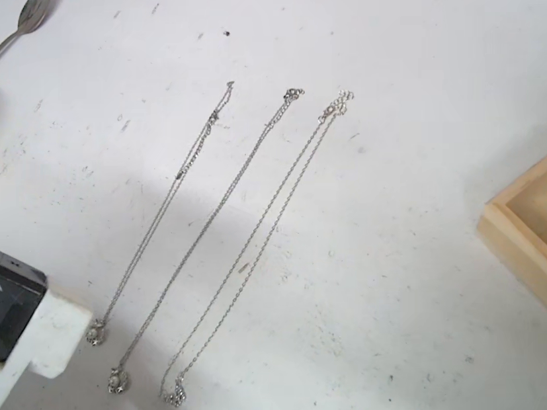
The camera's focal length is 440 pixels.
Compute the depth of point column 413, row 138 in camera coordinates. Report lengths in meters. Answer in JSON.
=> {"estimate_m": 0.293}
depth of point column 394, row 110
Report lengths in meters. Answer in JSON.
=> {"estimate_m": 0.305}
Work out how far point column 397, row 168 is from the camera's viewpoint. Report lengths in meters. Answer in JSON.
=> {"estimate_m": 0.287}
